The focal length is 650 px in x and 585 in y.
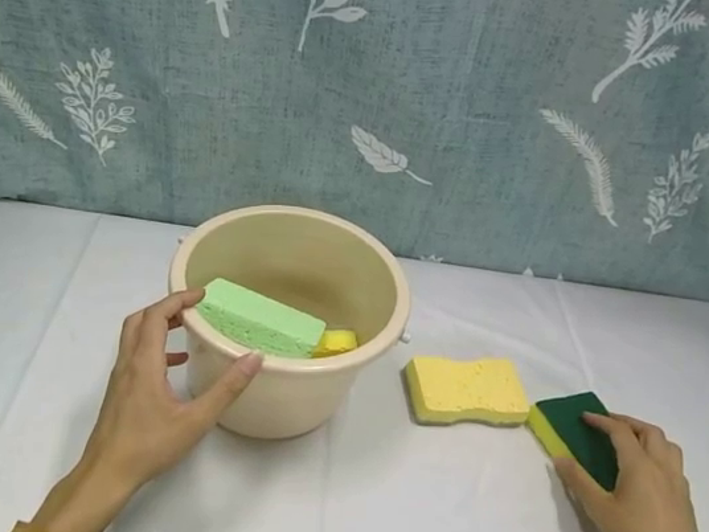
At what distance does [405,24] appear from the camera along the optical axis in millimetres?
545

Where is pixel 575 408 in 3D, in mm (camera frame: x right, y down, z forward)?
(209, 149, 662)

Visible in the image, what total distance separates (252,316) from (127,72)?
29.9 centimetres

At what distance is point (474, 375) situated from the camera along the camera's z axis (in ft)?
2.178

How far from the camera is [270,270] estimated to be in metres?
0.612

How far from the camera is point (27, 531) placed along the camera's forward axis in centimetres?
38.6

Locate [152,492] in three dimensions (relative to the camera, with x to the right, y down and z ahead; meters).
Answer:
(-0.161, 0.198, 0.528)

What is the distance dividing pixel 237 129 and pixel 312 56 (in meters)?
0.123

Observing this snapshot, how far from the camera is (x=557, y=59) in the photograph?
1.965 ft

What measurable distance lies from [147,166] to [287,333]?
31.0 centimetres

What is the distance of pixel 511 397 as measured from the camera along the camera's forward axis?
0.652 meters

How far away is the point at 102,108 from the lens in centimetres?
64.4

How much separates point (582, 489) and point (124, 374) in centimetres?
39.9

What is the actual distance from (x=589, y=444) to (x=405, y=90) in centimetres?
39.7

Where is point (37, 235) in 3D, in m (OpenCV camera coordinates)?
(-0.375, -0.041, 0.748)

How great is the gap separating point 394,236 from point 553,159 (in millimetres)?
204

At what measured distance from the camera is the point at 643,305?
86.4 cm

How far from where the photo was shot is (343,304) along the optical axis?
609 mm
